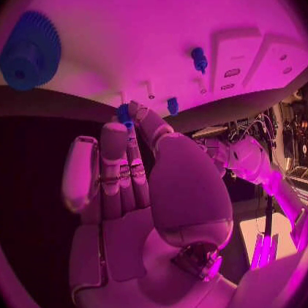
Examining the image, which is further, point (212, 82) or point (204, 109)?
point (204, 109)

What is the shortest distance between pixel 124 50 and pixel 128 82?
0.043 metres

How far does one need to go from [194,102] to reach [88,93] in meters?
0.196

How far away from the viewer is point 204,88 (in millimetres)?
116

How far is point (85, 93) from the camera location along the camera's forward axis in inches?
4.00

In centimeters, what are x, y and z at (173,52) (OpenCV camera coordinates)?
(1.9, -7.8, 7.4)

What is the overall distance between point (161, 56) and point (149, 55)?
0.038 ft

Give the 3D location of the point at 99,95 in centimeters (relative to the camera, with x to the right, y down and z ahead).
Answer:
(-7.5, -6.5, 11.5)

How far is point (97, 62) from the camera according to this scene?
0.066 metres

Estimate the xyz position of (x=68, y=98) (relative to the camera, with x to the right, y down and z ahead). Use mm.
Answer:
(-116, -60, 95)

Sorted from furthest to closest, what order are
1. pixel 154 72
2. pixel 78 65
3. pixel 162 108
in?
pixel 162 108 > pixel 154 72 > pixel 78 65

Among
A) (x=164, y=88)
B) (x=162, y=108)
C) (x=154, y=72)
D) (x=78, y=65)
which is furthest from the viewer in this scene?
(x=162, y=108)

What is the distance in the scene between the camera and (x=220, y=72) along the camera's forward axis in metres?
0.090

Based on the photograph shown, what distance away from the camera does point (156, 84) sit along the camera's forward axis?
4.82 inches

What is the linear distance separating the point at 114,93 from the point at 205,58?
117 millimetres

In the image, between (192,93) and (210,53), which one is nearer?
(210,53)

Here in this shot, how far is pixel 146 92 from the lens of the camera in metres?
0.137

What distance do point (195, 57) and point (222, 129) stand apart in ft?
4.904

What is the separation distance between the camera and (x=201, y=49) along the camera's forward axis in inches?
2.72

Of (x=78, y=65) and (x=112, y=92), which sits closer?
(x=78, y=65)

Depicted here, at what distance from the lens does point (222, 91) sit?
0.139 m

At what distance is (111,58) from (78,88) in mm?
56

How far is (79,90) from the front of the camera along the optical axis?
0.091m
